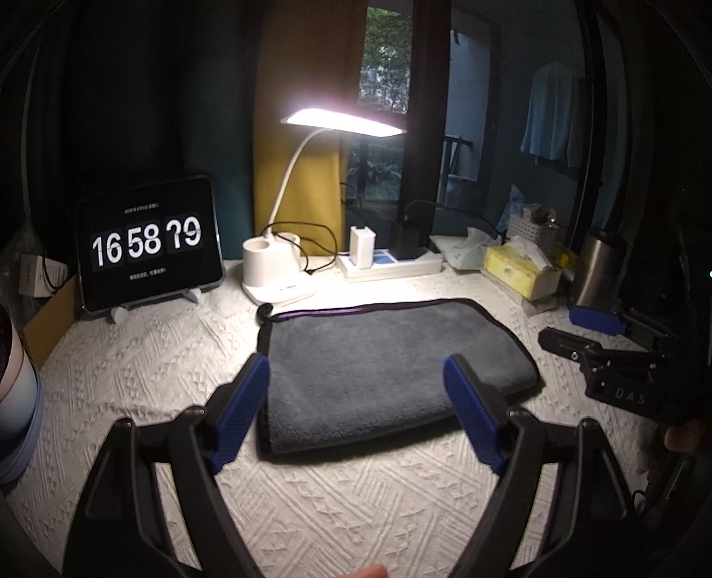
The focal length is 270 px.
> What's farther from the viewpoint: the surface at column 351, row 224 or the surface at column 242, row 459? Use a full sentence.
Depth comparison of the surface at column 351, row 224 and the surface at column 242, row 459: the farther is the surface at column 351, row 224.
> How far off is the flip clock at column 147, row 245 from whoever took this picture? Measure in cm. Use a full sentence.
The range from the camera to the flip clock at column 147, row 245 is 32.0 centimeters.
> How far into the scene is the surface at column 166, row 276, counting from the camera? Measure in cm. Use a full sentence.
From the lens, the surface at column 166, row 276 is about 33.7 centimeters away.
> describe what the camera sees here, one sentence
Two blue-padded grippers reach over a folded grey towel on a white textured tablecloth, with a lit desk lamp, a screen showing a clock, a power strip and a tissue pack behind it.
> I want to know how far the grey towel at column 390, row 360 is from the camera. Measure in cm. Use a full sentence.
In this image, the depth of the grey towel at column 390, row 360 is roughly 28.2 centimeters.
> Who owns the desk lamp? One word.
Unknown
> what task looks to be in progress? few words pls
Probably folding a towel
